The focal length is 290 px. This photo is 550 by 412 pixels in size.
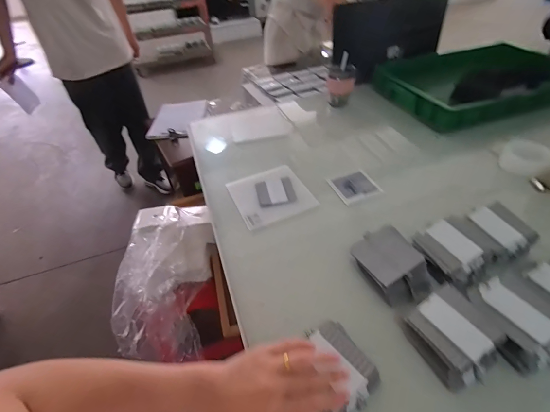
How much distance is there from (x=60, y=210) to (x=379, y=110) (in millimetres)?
1956

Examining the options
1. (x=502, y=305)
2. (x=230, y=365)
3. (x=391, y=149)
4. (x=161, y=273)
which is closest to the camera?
(x=230, y=365)

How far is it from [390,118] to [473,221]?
525 millimetres

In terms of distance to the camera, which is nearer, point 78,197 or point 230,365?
point 230,365

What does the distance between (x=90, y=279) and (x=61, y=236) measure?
317 millimetres

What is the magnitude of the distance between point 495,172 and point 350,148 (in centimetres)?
46.6

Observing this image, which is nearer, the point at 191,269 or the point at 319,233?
the point at 319,233

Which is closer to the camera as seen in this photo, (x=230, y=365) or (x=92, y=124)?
(x=230, y=365)

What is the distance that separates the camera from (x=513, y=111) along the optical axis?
809 millimetres

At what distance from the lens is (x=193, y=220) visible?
2.703ft

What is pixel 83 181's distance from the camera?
195.9cm

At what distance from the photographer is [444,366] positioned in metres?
0.355

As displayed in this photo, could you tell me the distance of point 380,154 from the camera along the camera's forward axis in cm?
95.2

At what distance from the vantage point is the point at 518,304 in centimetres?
39.0

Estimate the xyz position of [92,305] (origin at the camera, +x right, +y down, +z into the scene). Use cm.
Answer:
(-103.1, 56.1, 162.0)

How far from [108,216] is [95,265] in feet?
0.975

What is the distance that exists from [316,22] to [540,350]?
158.1 centimetres

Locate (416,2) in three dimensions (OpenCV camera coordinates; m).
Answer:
(0.479, -0.691, 0.974)

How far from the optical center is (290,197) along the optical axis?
24.47 inches

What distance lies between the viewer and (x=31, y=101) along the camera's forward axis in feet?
4.466

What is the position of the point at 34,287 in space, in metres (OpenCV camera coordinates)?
(-1.268, 0.429, 1.514)

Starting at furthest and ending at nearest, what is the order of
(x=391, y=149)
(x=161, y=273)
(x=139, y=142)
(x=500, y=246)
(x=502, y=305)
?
(x=139, y=142), (x=391, y=149), (x=161, y=273), (x=500, y=246), (x=502, y=305)

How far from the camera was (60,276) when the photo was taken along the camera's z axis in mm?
1581
